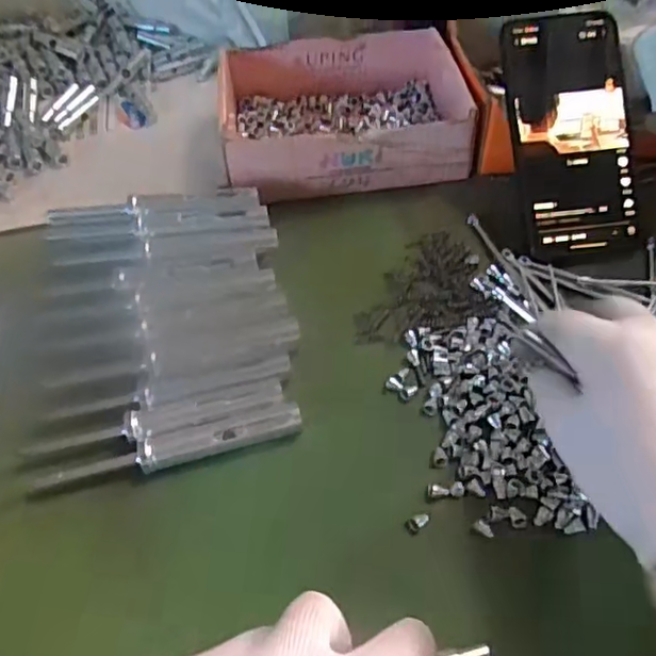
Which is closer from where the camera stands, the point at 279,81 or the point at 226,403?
the point at 226,403

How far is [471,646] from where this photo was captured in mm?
283

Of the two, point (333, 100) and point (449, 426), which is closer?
point (449, 426)

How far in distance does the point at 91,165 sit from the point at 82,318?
18.8cm

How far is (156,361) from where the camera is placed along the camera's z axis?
1.203 ft

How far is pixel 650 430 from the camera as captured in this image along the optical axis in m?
0.257

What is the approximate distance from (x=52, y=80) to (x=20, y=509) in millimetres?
407

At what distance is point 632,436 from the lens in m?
0.260

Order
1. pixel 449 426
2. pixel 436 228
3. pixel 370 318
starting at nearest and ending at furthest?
pixel 449 426
pixel 370 318
pixel 436 228

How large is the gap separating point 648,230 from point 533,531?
22.8cm

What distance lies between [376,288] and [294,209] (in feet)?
0.292

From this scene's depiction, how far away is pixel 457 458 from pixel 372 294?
121 millimetres

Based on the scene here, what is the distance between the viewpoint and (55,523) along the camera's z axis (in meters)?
0.342

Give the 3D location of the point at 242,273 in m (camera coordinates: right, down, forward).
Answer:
(-0.053, -0.034, 0.398)

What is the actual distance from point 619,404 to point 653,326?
43 millimetres

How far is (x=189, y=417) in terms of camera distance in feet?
1.164

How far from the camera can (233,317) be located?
1.257 ft

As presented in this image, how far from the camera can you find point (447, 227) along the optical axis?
44.4 cm

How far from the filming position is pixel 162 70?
0.593m

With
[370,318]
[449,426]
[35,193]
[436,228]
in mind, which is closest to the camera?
[449,426]

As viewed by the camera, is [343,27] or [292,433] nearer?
[292,433]

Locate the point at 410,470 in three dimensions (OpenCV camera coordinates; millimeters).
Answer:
(44, 75, 343)

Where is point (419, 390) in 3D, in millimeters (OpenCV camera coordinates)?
(52, 36, 371)
